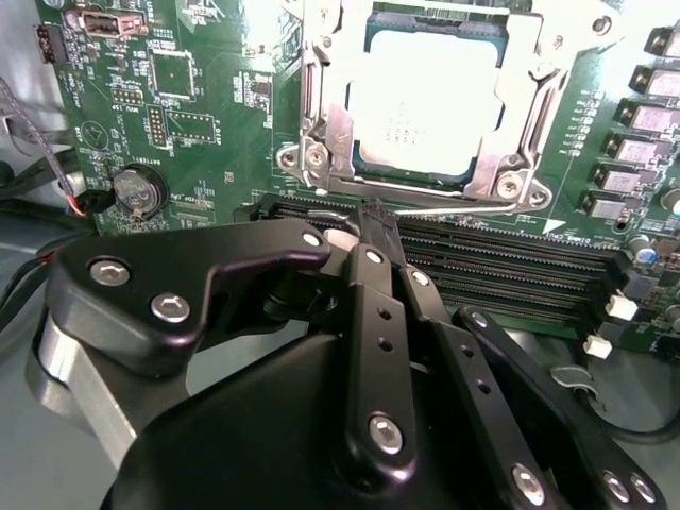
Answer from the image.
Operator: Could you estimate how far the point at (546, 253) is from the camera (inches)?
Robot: 6.4 in
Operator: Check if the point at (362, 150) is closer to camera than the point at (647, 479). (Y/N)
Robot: N
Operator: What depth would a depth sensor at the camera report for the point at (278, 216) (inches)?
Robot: 6.8 in
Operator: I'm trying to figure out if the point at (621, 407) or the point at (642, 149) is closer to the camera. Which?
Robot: The point at (642, 149)
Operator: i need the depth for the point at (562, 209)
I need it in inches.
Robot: 6.0 in
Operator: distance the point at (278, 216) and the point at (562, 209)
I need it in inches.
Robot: 4.3 in
